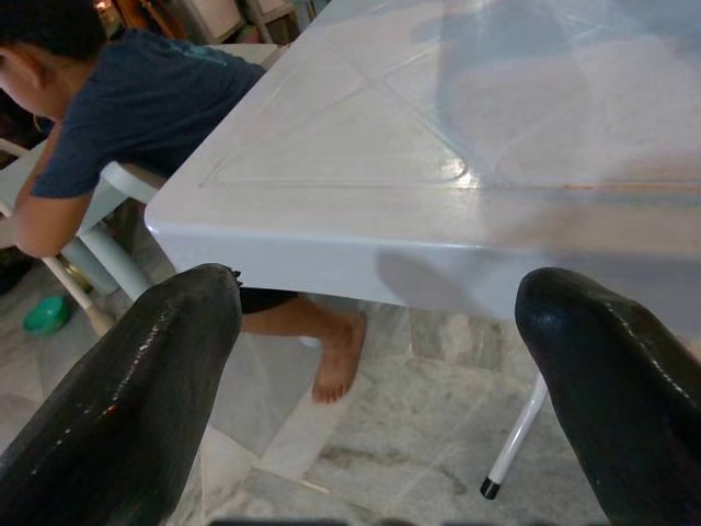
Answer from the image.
Q: depth from camera for the spot at pixel [509, 95]
Round it. Reply in plain English.
A: About 21 cm from the camera.
Q: Is it the case that the spot at pixel [341, 392] lies farther from the camera than the spot at pixel [574, 228]? True or false?
A: True.
Q: The spot at pixel [529, 163] to the spot at pixel [341, 392], how far? Round it. Reply in plain English.
A: Roughly 83 cm.
Q: How far into the scene is the spot at pixel [467, 309], counting from the camera? Round it. Reply in plain English.
A: Close to 17 cm.
